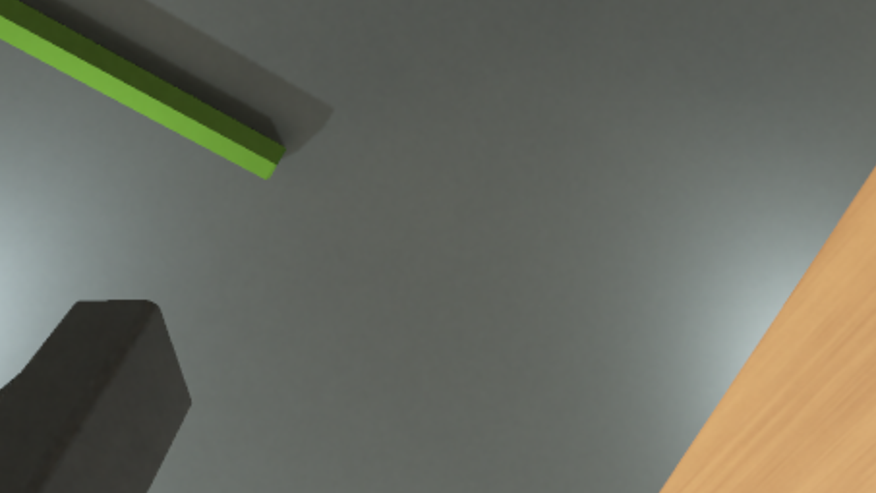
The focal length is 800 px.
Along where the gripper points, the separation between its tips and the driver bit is 29 mm.
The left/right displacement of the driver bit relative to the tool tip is 55 mm left.
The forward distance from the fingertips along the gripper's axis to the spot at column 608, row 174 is 34 mm.
